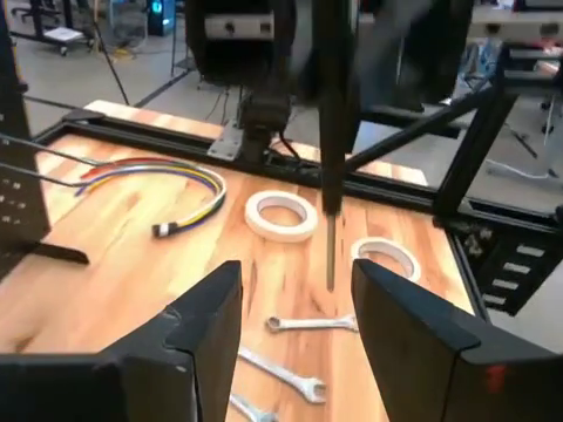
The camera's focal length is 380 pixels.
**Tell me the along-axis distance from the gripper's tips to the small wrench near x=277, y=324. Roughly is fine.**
The approach-axis offset between the TCP and the small wrench near x=277, y=324 is 27cm.

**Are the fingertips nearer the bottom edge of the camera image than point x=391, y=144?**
Yes.

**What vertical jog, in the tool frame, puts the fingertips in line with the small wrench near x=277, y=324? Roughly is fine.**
The up/down move of the end effector in its own frame that lines it up with the small wrench near x=277, y=324 is 21cm down.

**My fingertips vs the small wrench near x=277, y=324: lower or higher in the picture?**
In the picture, the fingertips appear higher than the small wrench near x=277, y=324.

